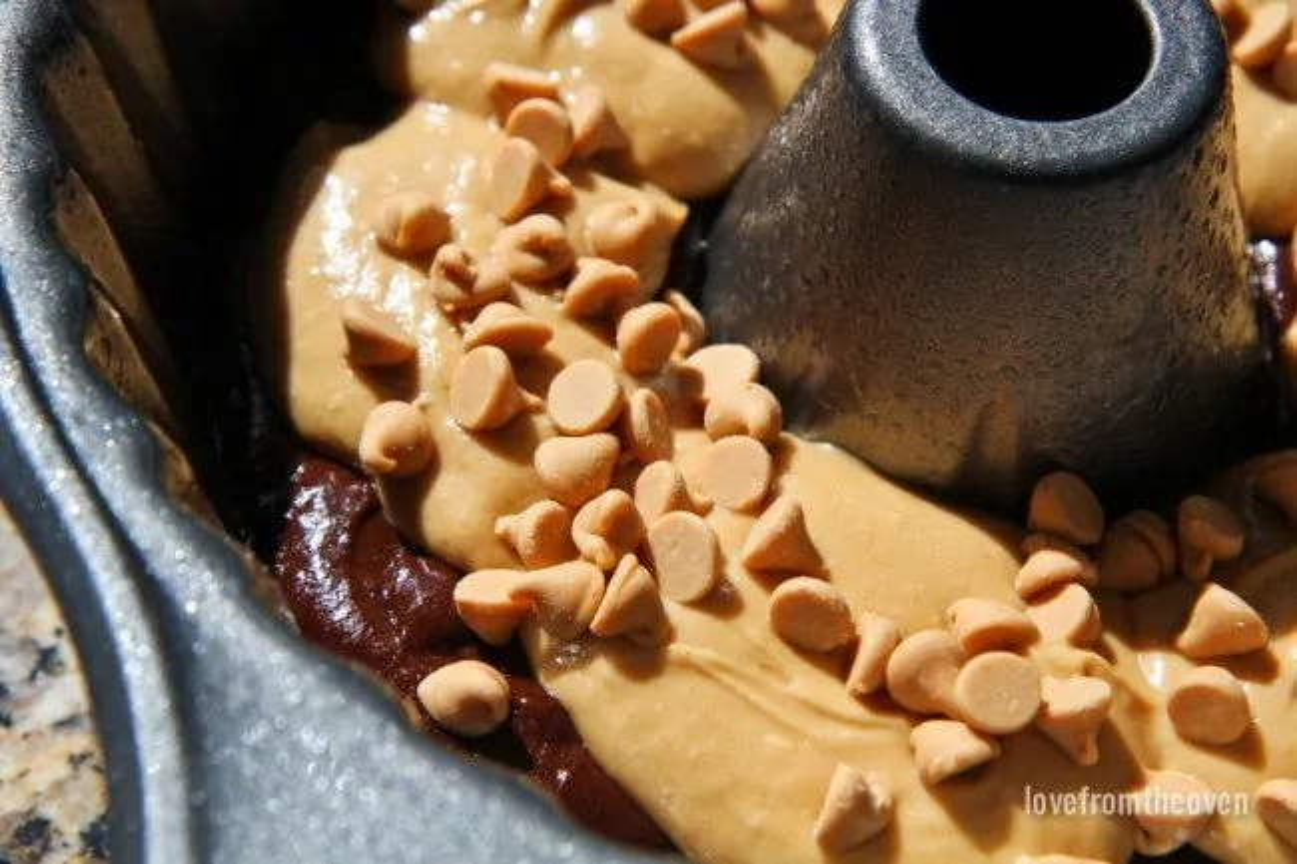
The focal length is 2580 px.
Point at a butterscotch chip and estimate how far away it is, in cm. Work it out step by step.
Location: (631, 607)
Opposite edges: (625, 557), (641, 647)
Apparent size = √((641 − 625)² + (647 − 557)²) = 91 px
Physical size ≈ 1.1 cm
Distance from the camera = focal length × physical size ÷ apparent size = 2580 × 1.1 ÷ 91 = 31.2 cm
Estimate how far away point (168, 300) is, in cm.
35.0
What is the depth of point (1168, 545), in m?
0.33
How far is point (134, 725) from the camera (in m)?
0.27
